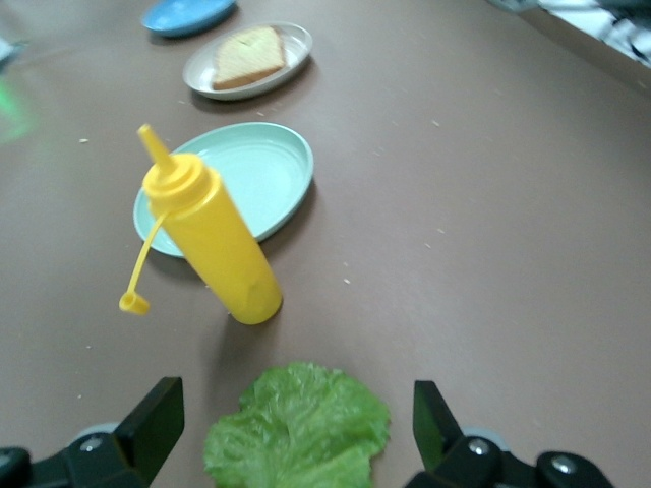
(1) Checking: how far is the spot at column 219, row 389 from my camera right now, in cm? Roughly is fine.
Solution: It's about 30 centimetres away.
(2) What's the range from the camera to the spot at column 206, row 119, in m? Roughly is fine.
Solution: Looks like 0.55 metres.
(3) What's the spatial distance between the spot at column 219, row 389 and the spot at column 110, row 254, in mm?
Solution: Straight line: 219 millimetres.
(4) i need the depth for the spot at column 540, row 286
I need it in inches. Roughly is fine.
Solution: About 12 inches.
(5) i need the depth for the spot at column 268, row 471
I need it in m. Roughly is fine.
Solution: Looks like 0.24 metres.
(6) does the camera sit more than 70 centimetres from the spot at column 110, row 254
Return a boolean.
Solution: false
